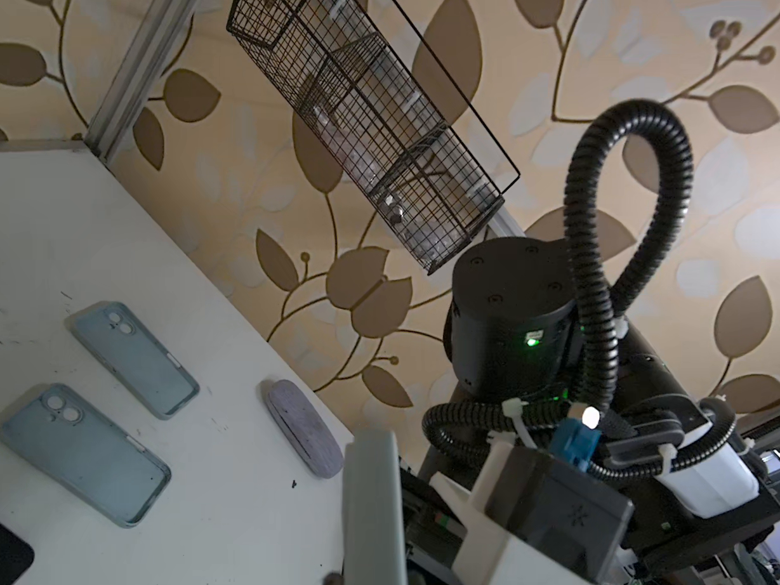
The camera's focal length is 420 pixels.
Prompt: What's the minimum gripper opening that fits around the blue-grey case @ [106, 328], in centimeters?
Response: 7 cm

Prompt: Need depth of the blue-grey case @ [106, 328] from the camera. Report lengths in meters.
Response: 0.51 m

